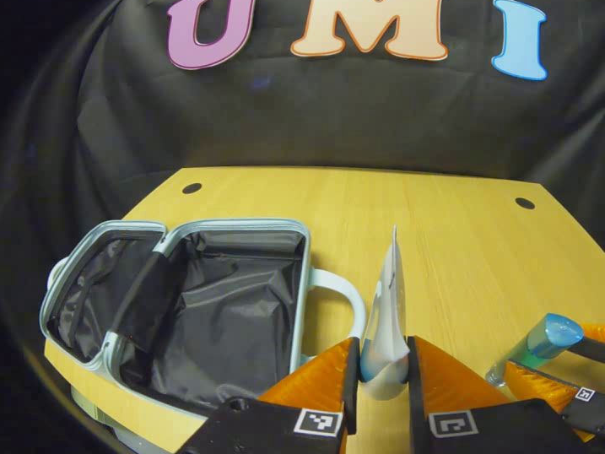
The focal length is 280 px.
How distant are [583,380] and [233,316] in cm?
48.6

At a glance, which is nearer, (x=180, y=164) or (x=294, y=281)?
(x=294, y=281)

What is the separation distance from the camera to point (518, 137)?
1.553ft

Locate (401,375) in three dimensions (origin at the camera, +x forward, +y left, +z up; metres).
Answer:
(0.094, -0.037, -0.073)

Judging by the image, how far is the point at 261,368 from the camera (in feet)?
0.894

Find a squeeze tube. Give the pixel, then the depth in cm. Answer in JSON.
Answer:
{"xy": [385, 325], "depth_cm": 10.1}

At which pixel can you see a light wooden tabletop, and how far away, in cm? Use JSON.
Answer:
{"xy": [456, 259], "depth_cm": 37.5}

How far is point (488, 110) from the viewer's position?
0.464 meters

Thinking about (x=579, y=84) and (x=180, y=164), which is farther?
(x=180, y=164)

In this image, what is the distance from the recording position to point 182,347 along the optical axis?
0.979 feet

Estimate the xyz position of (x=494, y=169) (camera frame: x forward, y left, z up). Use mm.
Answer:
(558, -490, 180)

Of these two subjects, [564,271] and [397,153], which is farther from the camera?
[397,153]

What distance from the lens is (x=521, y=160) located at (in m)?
0.514

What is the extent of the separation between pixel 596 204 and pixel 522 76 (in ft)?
1.479

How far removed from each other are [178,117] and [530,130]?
3.087 feet

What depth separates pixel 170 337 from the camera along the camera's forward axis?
0.310 meters

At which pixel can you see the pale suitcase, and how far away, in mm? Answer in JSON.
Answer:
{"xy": [186, 299], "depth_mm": 361}

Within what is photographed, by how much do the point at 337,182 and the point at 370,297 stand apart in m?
0.362

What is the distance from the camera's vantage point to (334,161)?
0.668 m

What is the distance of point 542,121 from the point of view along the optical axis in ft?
1.370
